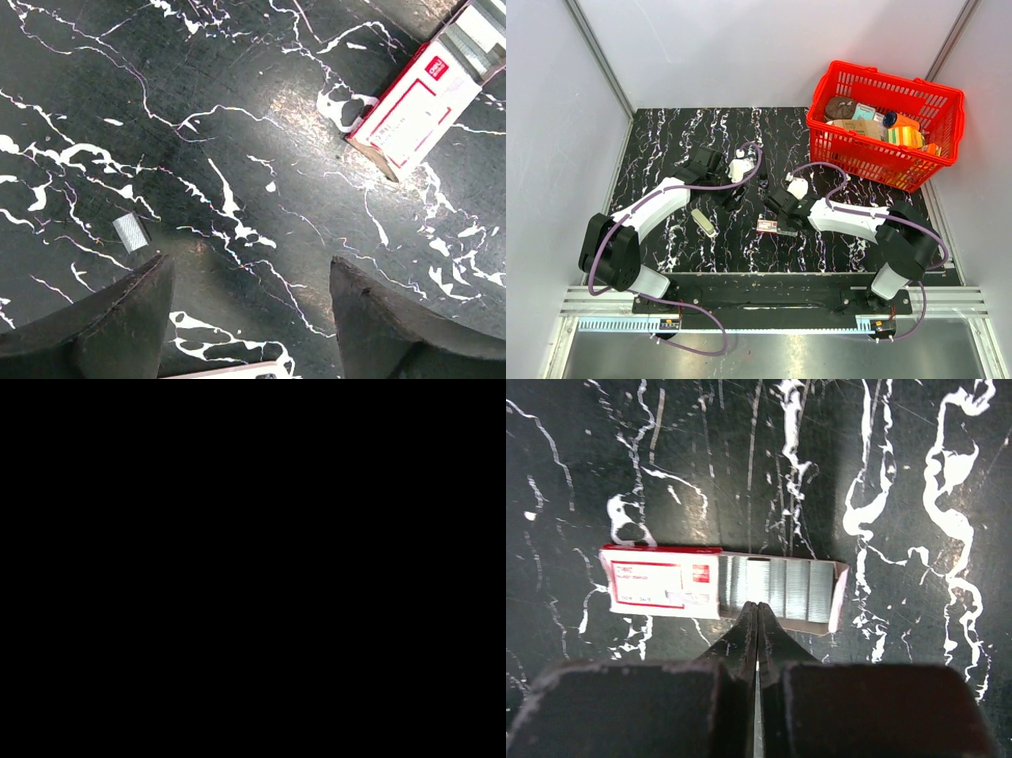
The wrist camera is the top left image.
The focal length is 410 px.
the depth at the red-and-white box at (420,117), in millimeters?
224 millimeters
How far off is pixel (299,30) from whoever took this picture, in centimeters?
23 centimeters
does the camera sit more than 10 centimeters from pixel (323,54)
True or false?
true
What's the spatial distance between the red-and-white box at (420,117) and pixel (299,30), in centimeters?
8 centimeters
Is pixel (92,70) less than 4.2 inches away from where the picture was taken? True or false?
false
